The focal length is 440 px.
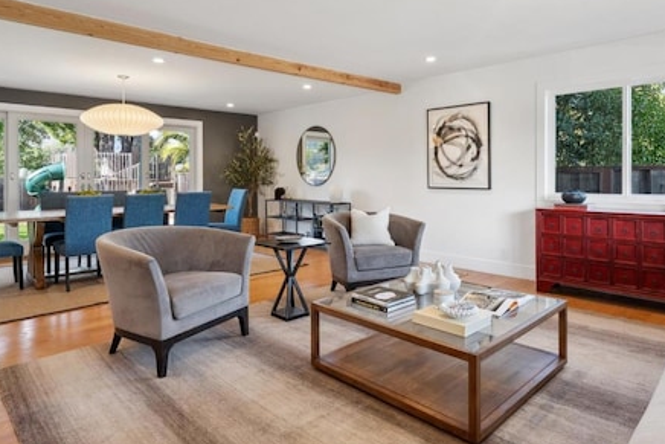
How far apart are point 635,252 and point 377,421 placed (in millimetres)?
2893

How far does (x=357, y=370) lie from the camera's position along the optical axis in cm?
257

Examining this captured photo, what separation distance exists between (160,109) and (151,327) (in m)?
5.51

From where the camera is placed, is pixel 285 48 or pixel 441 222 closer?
pixel 285 48

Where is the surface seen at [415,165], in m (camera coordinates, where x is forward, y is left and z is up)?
(5.67, -1.11, 0.76)

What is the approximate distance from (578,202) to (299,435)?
11.2ft

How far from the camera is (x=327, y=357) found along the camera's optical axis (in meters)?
2.76

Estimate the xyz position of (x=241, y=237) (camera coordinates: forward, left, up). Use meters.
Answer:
(3.29, 0.66, -0.10)

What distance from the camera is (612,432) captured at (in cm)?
195

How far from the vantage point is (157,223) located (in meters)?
4.99

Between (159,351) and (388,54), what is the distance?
10.9 ft

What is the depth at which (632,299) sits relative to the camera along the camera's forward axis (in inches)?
153

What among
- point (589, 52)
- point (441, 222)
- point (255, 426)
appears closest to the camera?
point (255, 426)

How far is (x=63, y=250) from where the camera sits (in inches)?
178

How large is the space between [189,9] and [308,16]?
88cm

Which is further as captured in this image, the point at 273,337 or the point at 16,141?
the point at 16,141

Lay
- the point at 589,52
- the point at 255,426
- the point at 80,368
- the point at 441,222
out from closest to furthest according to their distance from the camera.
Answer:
the point at 255,426 < the point at 80,368 < the point at 589,52 < the point at 441,222

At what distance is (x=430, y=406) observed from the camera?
2162 mm

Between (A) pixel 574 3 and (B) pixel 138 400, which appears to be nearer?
(B) pixel 138 400

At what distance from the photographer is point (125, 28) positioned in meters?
3.53

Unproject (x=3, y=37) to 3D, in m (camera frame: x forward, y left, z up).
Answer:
(3.77, 2.79, 1.59)

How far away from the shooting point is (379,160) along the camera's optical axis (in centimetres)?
620

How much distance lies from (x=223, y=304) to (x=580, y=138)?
375 cm
